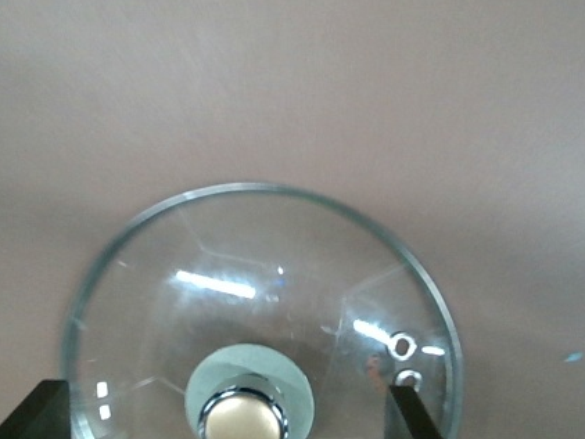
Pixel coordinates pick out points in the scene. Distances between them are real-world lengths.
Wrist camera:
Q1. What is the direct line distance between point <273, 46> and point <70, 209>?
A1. Roughly 6.1 in.

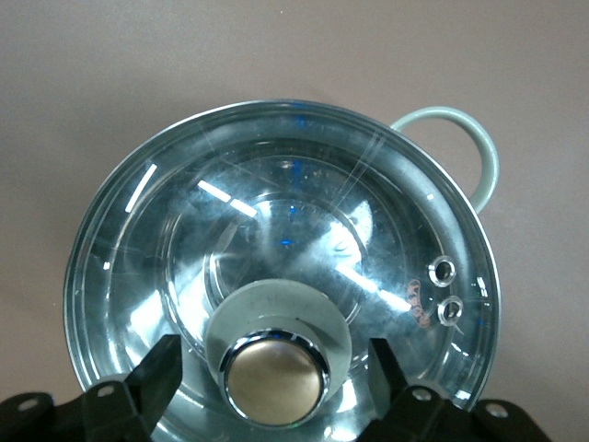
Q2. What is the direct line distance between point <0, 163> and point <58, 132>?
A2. Roughly 2.4 in.

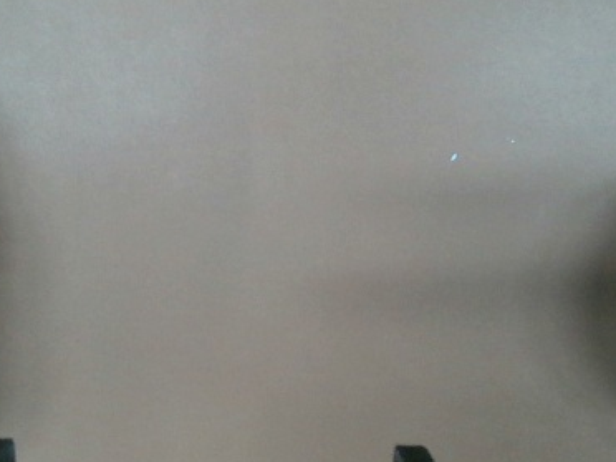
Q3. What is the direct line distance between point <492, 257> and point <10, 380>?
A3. Roughly 19.4 in.

